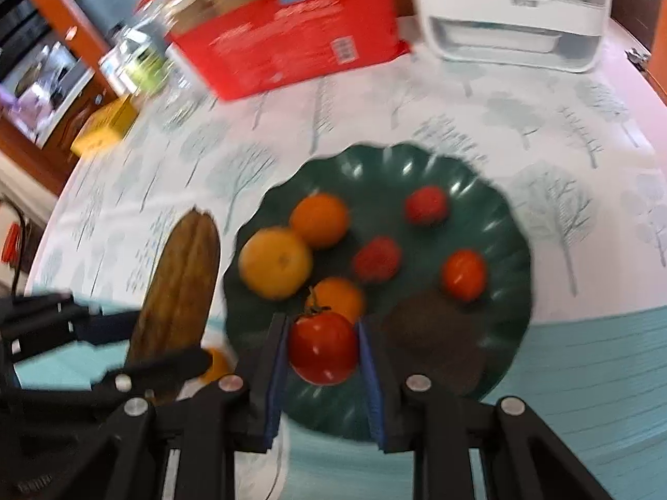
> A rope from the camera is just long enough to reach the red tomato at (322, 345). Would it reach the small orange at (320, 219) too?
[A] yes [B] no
[B] no
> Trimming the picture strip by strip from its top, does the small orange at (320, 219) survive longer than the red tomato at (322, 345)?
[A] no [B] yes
[A] no
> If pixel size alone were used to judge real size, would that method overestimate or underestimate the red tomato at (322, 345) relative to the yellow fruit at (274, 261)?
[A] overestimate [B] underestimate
[A] overestimate
